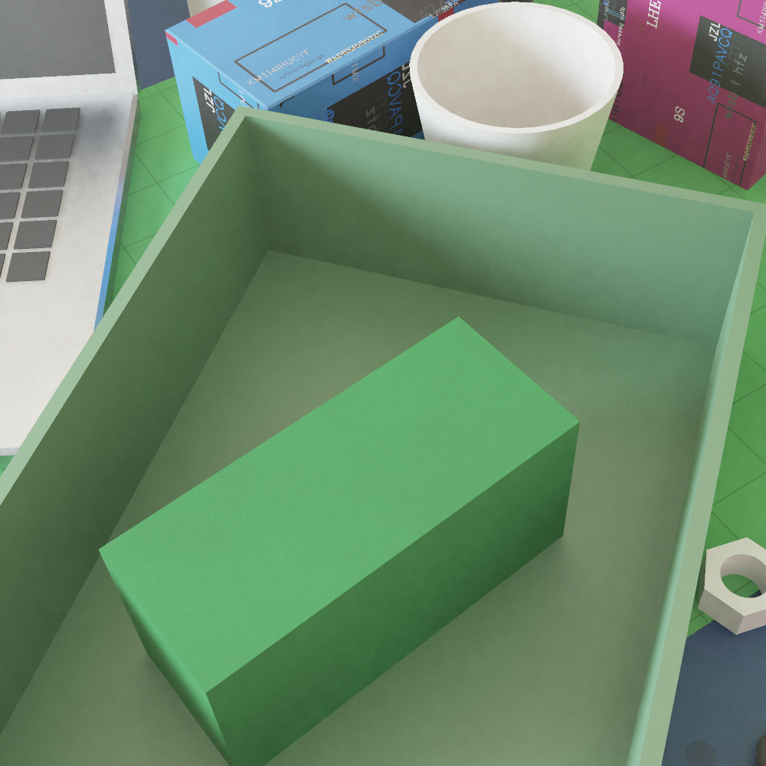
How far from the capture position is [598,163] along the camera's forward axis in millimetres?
528

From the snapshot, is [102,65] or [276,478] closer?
[276,478]

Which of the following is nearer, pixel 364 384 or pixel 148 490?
pixel 364 384

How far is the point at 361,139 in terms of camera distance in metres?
0.433

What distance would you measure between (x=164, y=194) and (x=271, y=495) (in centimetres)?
23.1

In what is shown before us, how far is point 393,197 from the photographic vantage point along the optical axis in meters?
0.450

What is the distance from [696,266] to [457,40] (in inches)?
5.51

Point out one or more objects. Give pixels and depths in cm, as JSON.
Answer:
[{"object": "block", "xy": [346, 540], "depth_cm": 33.1}, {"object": "nut", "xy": [721, 597], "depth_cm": 37.7}]

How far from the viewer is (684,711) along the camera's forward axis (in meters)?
0.369

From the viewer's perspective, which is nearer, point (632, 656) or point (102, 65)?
point (632, 656)

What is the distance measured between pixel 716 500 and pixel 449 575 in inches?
4.47

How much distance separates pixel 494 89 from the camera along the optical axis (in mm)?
501

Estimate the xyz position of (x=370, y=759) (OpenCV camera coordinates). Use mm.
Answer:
(-4, 116, 360)

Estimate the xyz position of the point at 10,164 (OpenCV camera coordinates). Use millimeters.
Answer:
(-169, -99, 526)

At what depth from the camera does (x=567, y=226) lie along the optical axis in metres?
0.432

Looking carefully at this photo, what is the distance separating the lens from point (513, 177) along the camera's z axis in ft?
1.386

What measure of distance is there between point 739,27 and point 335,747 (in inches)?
12.44

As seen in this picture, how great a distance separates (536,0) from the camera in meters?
0.609
